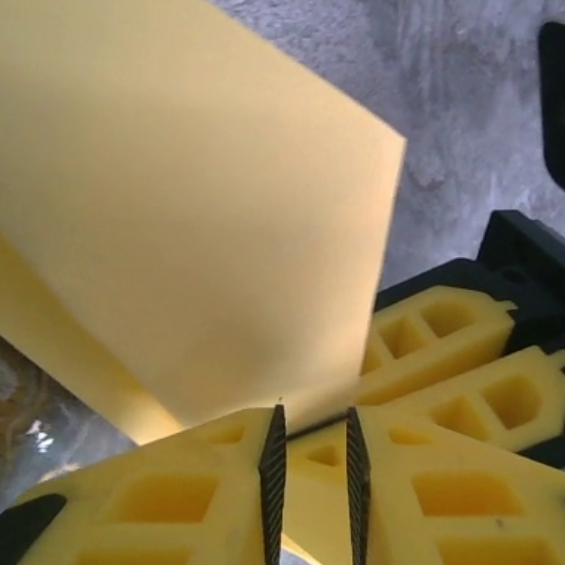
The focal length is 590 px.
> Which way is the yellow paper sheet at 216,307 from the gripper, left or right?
left
